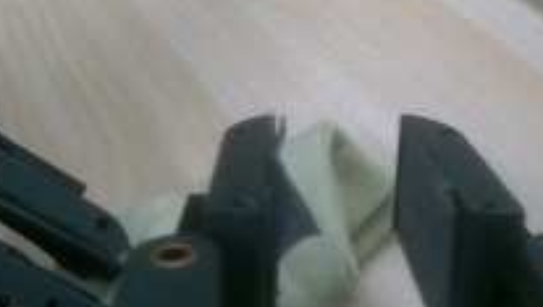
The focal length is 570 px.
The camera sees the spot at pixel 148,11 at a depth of 0.220 metres.
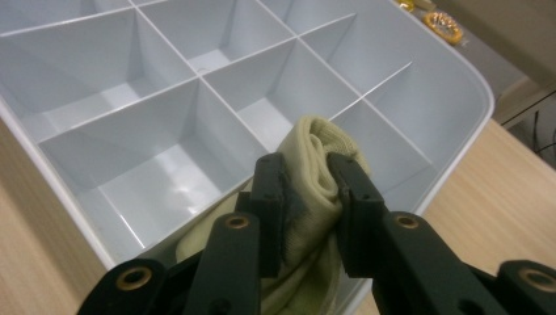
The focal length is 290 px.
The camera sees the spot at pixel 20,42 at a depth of 0.138 metres.
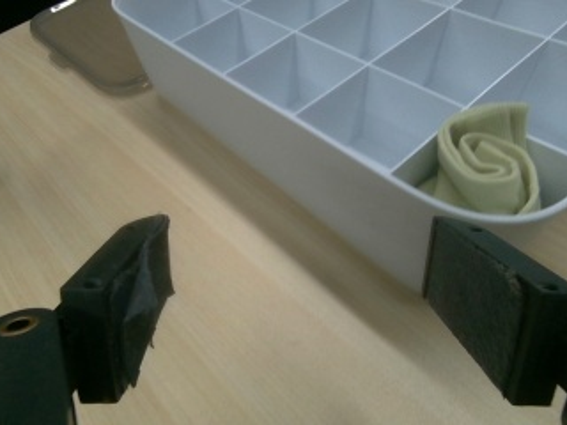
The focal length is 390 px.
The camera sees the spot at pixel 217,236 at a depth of 0.236 metres.
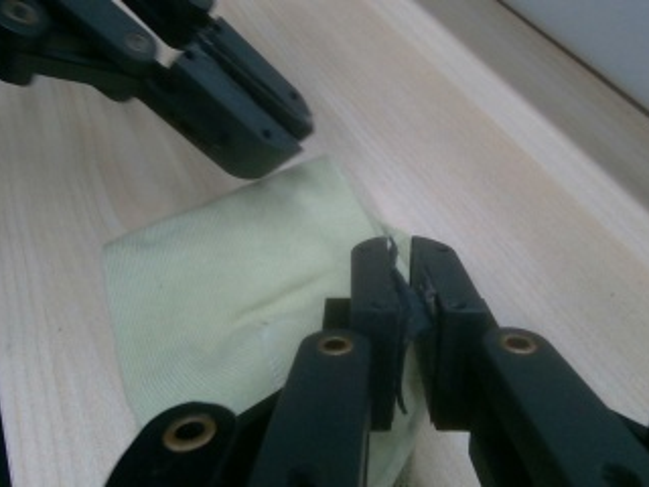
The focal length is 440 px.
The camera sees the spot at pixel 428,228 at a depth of 0.150 metres.
